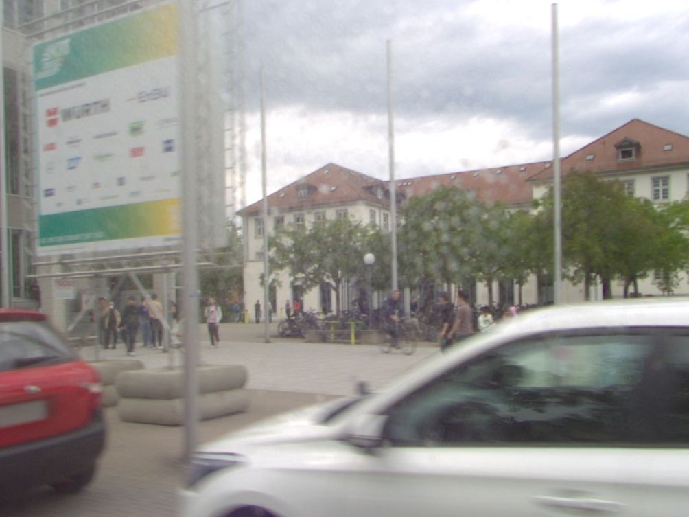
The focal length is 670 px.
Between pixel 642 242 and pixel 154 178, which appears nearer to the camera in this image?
pixel 154 178

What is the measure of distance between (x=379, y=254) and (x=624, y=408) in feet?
80.0

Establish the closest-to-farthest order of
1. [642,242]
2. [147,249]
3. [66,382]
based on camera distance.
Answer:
1. [66,382]
2. [147,249]
3. [642,242]

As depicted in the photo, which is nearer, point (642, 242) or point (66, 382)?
point (66, 382)

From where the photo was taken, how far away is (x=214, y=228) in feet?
27.6

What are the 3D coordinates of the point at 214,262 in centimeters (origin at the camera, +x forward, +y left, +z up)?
(828, 161, -5)

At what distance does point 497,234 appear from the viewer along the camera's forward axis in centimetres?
2583

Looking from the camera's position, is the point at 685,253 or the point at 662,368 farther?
the point at 685,253

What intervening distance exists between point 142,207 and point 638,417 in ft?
23.0

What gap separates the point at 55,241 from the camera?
970 centimetres

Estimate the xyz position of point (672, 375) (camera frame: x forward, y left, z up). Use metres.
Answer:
(2.22, -1.08, -0.37)

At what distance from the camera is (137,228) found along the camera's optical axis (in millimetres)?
8975

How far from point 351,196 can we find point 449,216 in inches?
1556

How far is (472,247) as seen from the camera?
99.7 feet

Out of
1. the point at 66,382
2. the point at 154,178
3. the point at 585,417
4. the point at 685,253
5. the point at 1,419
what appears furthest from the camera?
the point at 685,253

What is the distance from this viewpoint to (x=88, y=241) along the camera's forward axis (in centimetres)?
939

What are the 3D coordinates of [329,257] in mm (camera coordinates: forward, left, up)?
(28166, 638, 45)

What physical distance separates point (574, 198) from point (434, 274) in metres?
8.15

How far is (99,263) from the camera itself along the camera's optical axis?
10080 millimetres

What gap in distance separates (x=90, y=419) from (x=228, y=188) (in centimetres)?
460

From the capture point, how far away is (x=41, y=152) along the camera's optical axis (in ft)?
32.5

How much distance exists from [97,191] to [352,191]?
5907 cm

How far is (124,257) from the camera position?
904cm
